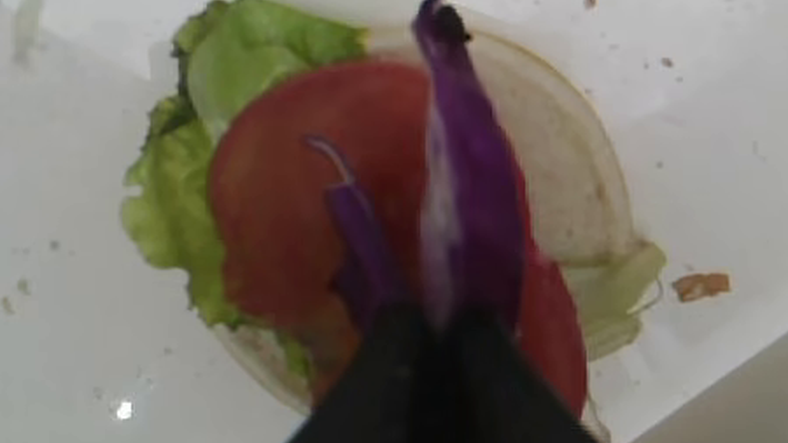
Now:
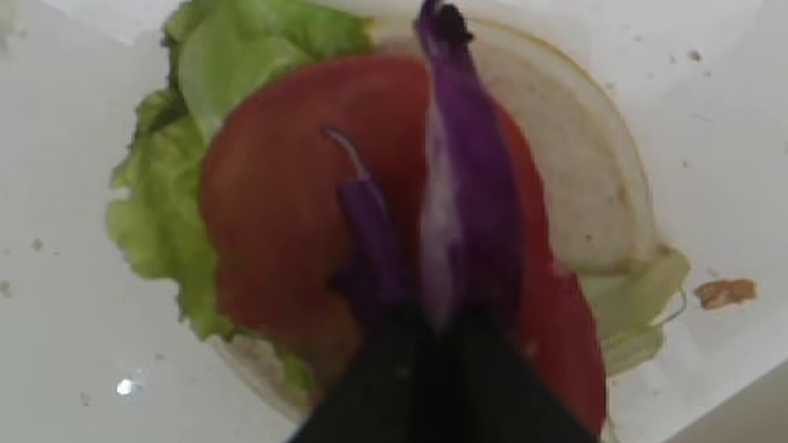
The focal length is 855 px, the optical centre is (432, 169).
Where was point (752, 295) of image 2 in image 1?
[726, 288]
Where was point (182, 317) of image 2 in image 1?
[191, 306]
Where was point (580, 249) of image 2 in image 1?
[561, 242]
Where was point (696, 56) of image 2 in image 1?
[668, 63]
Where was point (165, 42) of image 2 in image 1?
[175, 53]
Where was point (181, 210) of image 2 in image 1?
[190, 207]
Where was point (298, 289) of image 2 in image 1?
[299, 278]
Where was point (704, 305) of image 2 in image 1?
[681, 298]
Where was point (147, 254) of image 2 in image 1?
[160, 246]
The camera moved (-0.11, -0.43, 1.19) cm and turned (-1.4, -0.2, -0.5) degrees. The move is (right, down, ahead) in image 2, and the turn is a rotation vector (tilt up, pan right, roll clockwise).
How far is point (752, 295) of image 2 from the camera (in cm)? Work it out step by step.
In image 1: (726, 288)
Lens distortion: small
Without the rotation = (726, 288) rotated by (1.4, 0.2, 0.5) degrees = (727, 269)
Parallax in y = 269 − 295 = -26 px
Pixels from centre = 269 − 169 = 100 px
Depth = (focal length × move down − pixels from centre × move ahead) ÷ parallax = (855 × (-0.43) − 100 × 1.19) ÷ (-26) = (-367.65 − 119) ÷ (-26) = -486.65 ÷ (-26) = 18.7 cm
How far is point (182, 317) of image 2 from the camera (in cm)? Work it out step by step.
In image 1: (191, 306)
Lens distortion: small
Without the rotation = (191, 306) rotated by (1.4, 0.2, 0.5) degrees = (194, 282)
Parallax in y = 282 − 317 = -35 px
Pixels from centre = 282 − 169 = 113 px
Depth = (focal length × move down − pixels from centre × move ahead) ÷ parallax = (855 × (-0.43) − 113 × 1.19) ÷ (-35) = (-367.65 − 134.47) ÷ (-35) = -502.12 ÷ (-35) = 14.3 cm
